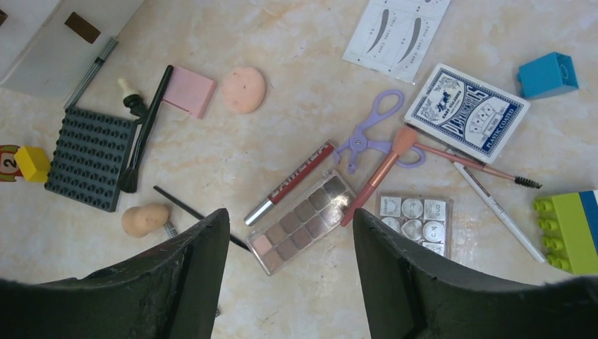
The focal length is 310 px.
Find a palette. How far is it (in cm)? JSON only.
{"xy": [310, 217], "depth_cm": 33.1}
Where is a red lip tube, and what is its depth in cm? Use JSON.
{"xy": [314, 160], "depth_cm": 32.9}
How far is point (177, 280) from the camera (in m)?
0.082
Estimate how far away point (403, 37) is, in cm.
32.5
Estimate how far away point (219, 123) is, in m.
0.381
